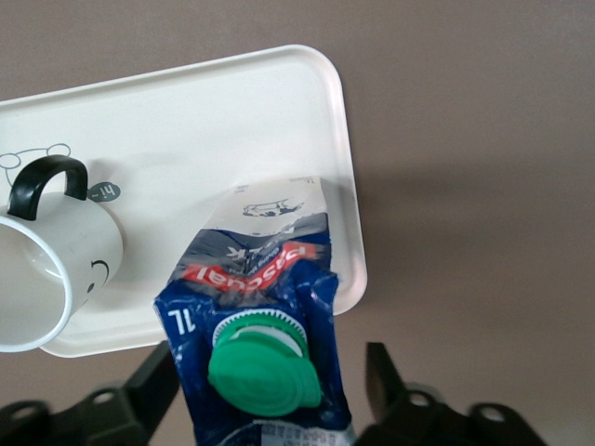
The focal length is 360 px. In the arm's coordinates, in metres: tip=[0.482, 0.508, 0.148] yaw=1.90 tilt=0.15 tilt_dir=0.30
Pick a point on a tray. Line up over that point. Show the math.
Tray: at (165, 139)
Going straight down, the gripper lands at: (276, 355)
Error right in the picture ≈ -0.093 m
Error up in the picture ≈ 0.092 m
Picture right, in the arm's axes = (cos(yaw), sin(yaw)) = (cos(1.90), sin(1.90)) = (-0.323, 0.946)
Picture up, in the arm's axes = (-sin(yaw), cos(yaw)) = (-0.946, -0.323)
Move = error right × picture right + error up × picture up = -0.093 × (-0.323, 0.946) + 0.092 × (-0.946, -0.323) = (-0.057, -0.118) m
Target = tip + move = (0.482, 0.508) + (-0.057, -0.118) = (0.425, 0.390) m
Distance to move = √((-0.057)² + (-0.118)²) = 0.131 m
Lined up already (within 0.02 m)? 0.131 ≥ 0.02, so no
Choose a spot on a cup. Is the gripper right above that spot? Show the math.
Cup: at (60, 241)
Going straight down, the gripper lands at: (276, 355)
Error right in the picture ≈ -0.141 m
Error up in the picture ≈ 0.031 m
Picture right, in the arm's axes = (cos(yaw), sin(yaw)) = (cos(1.90), sin(1.90)) = (-0.323, 0.946)
Picture up, in the arm's axes = (-sin(yaw), cos(yaw)) = (-0.946, -0.323)
Move = error right × picture right + error up × picture up = -0.141 × (-0.323, 0.946) + 0.031 × (-0.946, -0.323) = (0.016, -0.143) m
Target = tip + move = (0.482, 0.508) + (0.016, -0.143) = (0.498, 0.365) m
Distance to move = √(0.016² + (-0.143)²) = 0.144 m
Lined up (within 0.02 m)? 0.144 ≥ 0.02, so no
